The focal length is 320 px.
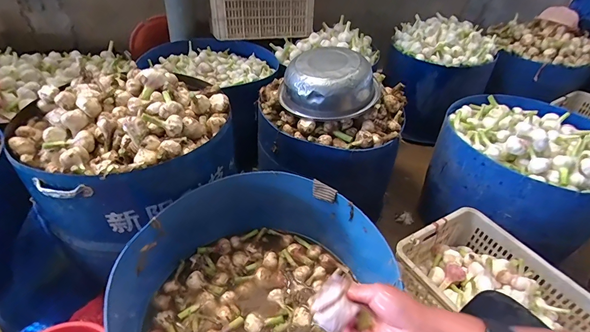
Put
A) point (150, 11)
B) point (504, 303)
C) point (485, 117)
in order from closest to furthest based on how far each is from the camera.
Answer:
point (504, 303)
point (485, 117)
point (150, 11)

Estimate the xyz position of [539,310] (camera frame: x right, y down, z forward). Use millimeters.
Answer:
(688, 406, 905)

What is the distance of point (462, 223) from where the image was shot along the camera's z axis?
3.671ft

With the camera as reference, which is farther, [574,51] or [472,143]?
[574,51]

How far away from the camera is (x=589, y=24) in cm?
157.2

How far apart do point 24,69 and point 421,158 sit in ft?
6.665

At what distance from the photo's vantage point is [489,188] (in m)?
1.023

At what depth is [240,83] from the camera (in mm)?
1433

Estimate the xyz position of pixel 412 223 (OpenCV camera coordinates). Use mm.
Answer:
(534, 263, 1468)

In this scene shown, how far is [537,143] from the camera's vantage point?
960 mm

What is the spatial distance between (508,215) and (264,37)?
142.3 cm

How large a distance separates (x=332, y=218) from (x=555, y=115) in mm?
975

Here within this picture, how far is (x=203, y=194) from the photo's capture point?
2.962 ft

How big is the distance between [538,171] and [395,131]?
17.67 inches

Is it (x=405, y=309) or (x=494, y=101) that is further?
(x=494, y=101)

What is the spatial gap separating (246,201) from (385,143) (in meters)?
0.503

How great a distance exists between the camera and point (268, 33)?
1766 mm

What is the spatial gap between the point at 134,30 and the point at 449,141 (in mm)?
1923

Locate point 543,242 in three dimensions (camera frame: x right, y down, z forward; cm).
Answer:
(81.4, 24.8, 105.4)

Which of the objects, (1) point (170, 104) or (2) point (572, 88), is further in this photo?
(2) point (572, 88)

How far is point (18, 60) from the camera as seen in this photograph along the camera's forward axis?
151.7 cm

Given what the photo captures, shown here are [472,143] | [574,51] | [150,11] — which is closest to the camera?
[472,143]

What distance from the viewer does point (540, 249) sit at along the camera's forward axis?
3.529ft
